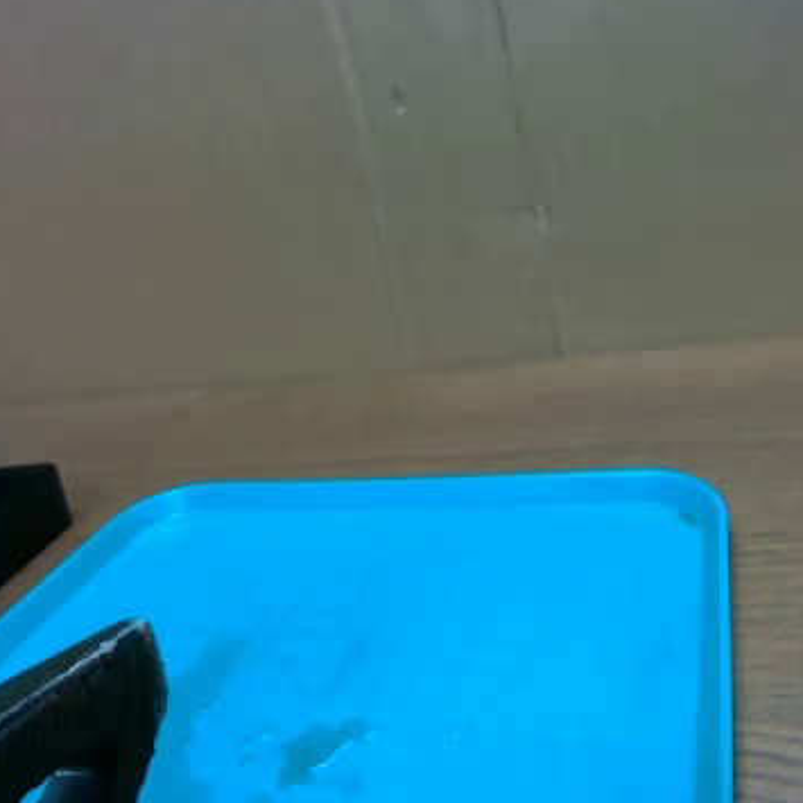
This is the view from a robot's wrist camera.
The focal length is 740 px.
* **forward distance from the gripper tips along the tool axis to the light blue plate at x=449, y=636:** 0.211 meters
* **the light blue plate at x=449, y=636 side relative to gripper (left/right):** left
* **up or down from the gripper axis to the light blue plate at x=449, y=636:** down
